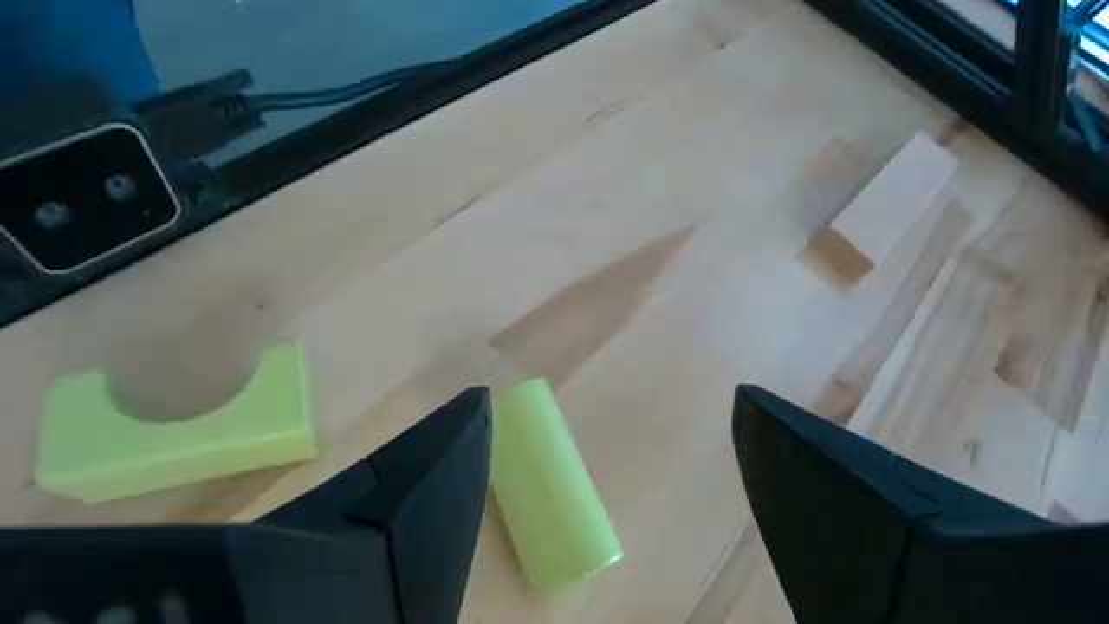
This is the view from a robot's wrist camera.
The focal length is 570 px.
**Question:** Give me the range from the camera to the light green cylinder. Answer in a sentence.
**Answer:** Looking through the camera, the light green cylinder is about 16.8 centimetres away.

**Question:** Give me the range from the camera to the tan block. Answer in a sentence.
**Answer:** Looking through the camera, the tan block is about 29.4 centimetres away.

**Question:** Give me the range from the camera to the light green arch. Answer in a sentence.
**Answer:** Looking through the camera, the light green arch is about 14.6 centimetres away.

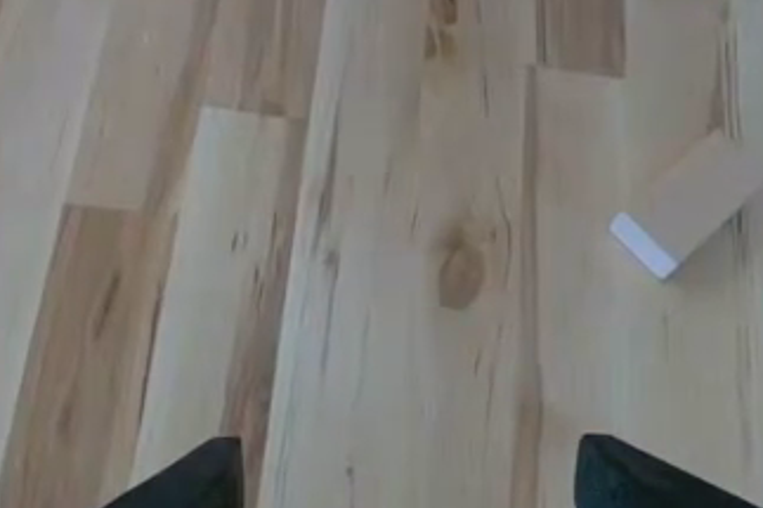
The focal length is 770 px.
**Question:** Give me the range from the camera to the tan wood block. Answer in a sentence.
**Answer:** Looking through the camera, the tan wood block is about 29.9 centimetres away.

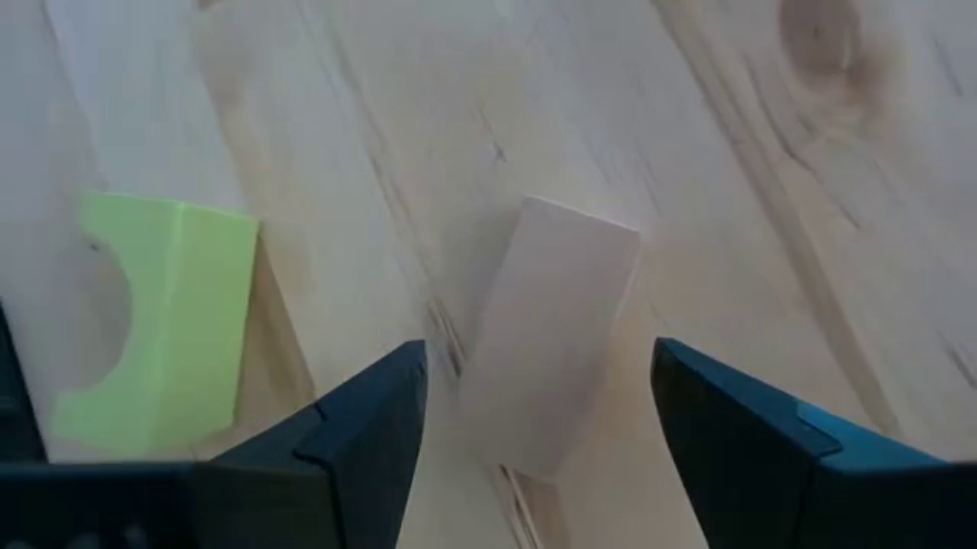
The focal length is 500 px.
**Question:** Give me the range from the camera to the tan wood block. Answer in a sentence.
**Answer:** Looking through the camera, the tan wood block is about 11.5 centimetres away.

